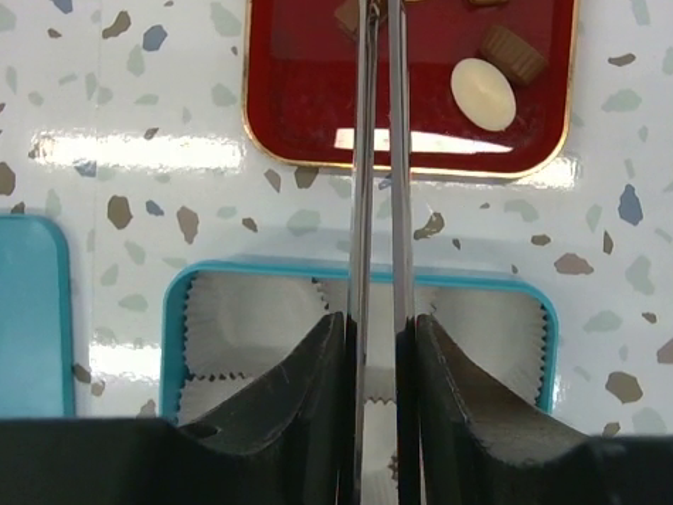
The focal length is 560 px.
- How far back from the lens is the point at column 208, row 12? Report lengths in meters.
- About 0.315 m from the camera.
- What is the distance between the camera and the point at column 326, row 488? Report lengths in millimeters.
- The depth is 102 mm.
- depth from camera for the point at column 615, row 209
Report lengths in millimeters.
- I'd estimate 289 mm.
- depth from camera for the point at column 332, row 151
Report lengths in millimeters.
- Maybe 305 mm.
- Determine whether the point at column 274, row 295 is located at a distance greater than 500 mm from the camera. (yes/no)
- No
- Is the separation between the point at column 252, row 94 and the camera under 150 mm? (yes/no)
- No
